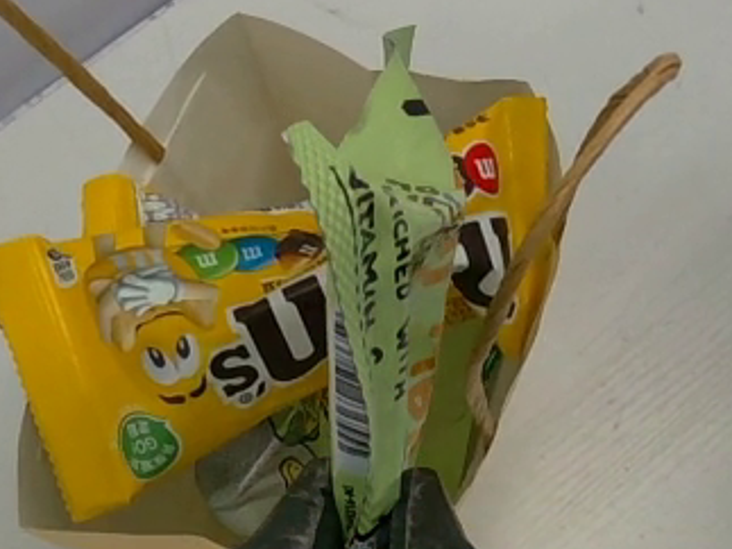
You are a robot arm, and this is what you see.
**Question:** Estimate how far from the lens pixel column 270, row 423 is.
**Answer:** 226mm

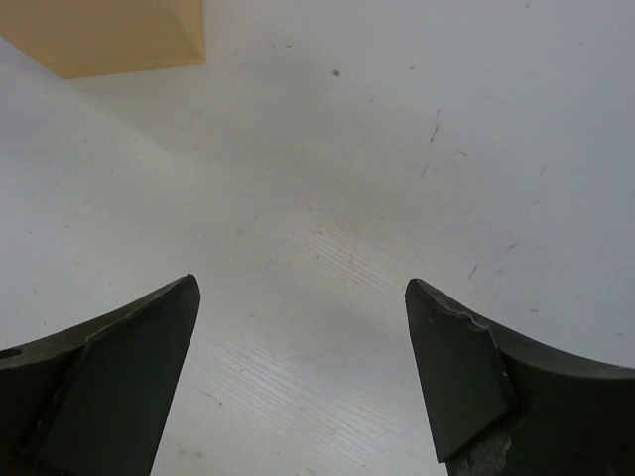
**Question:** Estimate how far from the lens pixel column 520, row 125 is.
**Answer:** 365mm

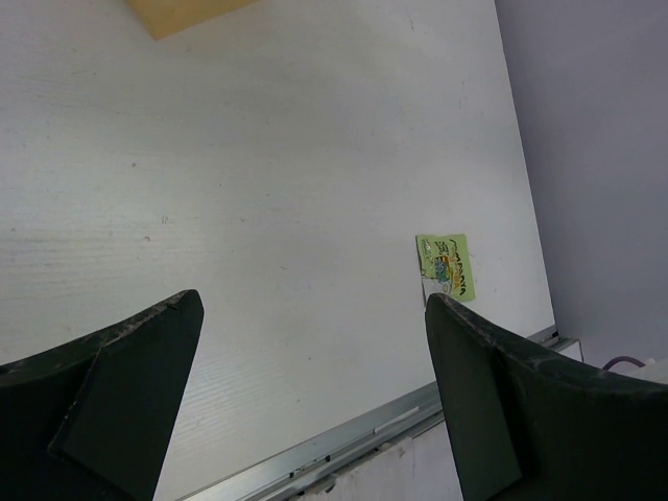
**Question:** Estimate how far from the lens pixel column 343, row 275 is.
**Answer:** 418mm

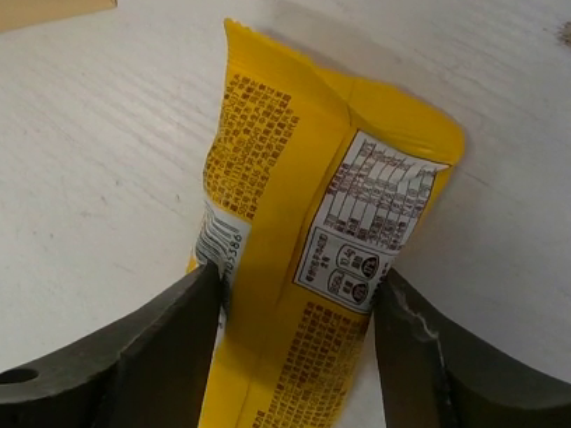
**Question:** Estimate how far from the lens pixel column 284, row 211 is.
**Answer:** 131mm

